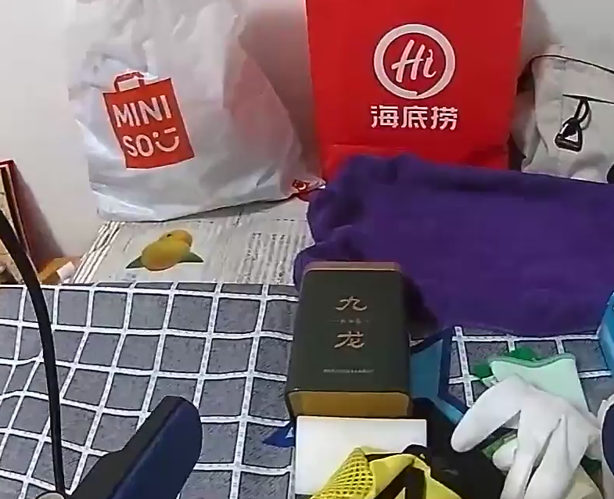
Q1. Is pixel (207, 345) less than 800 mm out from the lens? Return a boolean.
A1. True

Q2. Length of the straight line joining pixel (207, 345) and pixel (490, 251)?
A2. 284 mm.

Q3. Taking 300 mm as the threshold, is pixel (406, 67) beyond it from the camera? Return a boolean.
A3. True

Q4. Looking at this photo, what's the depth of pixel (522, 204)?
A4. 505 mm.

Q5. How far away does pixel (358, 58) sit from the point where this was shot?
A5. 484 mm.

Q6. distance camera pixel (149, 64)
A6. 417 mm.

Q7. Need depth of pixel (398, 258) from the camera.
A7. 449 mm.

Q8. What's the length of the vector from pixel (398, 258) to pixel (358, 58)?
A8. 219 mm.

